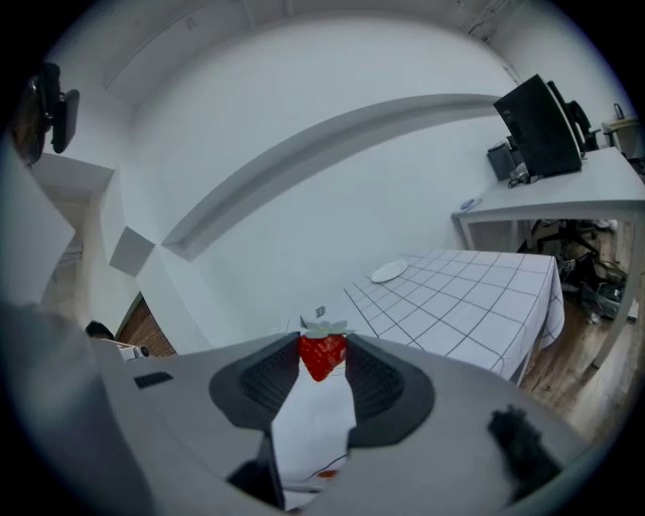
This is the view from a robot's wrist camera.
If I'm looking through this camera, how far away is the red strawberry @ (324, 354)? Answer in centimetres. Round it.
Roughly 10 centimetres from the viewpoint.
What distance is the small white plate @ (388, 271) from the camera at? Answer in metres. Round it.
About 0.58 metres from the camera.
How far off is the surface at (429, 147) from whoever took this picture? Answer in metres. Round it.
That's 0.69 metres.
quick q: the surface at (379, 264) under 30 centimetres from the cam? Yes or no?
No.
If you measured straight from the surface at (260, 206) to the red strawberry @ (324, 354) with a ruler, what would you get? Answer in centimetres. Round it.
Roughly 80 centimetres.
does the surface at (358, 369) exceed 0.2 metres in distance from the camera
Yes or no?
No.
